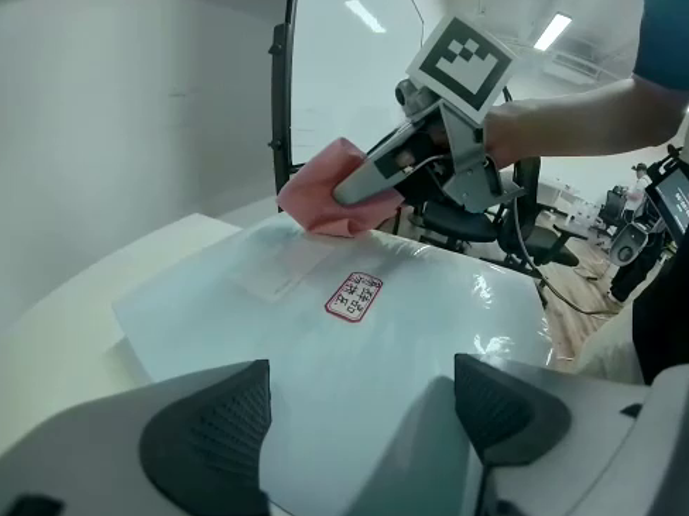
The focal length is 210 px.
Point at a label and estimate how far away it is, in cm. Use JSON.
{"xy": [353, 296], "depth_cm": 16.3}
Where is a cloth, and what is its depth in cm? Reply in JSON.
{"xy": [321, 195], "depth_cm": 21.1}
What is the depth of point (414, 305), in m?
0.16
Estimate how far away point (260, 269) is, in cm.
17.9
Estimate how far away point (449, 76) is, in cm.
11.2
